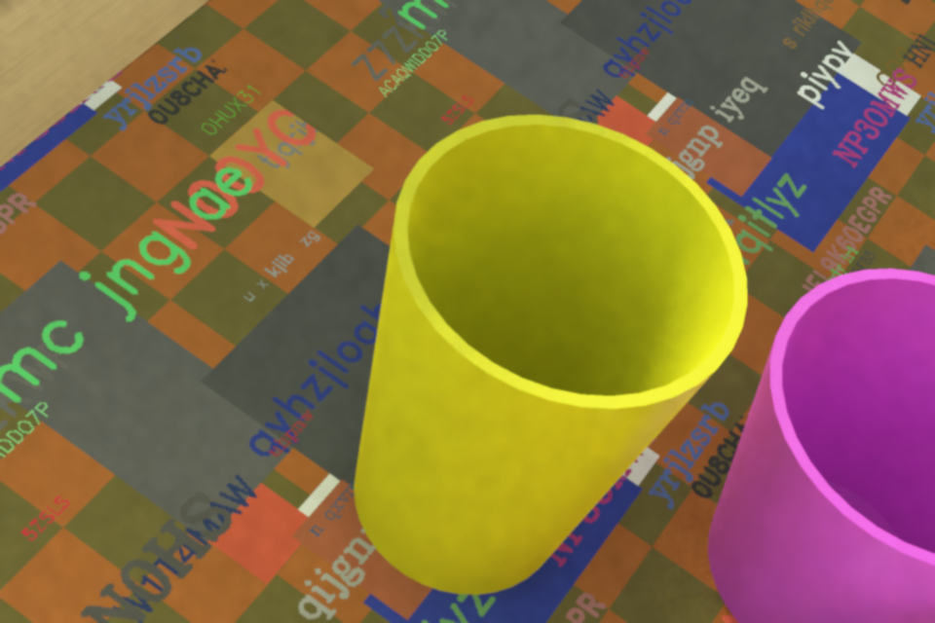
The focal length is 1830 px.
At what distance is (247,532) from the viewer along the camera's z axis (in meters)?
0.466

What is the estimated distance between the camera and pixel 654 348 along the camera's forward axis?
44.3 centimetres

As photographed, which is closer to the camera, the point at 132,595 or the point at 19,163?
the point at 132,595

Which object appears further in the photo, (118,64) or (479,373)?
(118,64)

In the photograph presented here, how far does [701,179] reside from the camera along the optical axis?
22.79 inches

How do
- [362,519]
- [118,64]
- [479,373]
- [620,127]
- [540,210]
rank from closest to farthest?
1. [479,373]
2. [540,210]
3. [362,519]
4. [620,127]
5. [118,64]

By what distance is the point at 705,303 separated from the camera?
421mm

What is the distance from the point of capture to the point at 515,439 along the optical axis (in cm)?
39.5

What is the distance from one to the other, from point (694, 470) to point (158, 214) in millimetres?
168

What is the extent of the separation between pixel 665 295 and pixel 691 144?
0.159m

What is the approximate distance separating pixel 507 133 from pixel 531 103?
0.526ft

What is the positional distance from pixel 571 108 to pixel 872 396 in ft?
0.483

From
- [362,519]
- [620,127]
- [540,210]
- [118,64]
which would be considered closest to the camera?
[540,210]

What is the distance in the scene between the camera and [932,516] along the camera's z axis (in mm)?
498

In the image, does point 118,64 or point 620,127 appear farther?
point 118,64

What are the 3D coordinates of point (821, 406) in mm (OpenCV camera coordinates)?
(96, 26, 494)

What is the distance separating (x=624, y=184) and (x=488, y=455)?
76 millimetres

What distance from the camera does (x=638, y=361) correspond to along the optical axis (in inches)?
17.73

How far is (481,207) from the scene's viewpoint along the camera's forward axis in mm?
439

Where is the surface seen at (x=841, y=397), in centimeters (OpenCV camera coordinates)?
(10.1, 2.3, 49.3)

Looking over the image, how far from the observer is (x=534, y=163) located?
1.419 ft

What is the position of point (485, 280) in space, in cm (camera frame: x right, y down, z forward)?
(0.5, -0.8, 46.1)

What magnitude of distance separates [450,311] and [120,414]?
0.091 meters
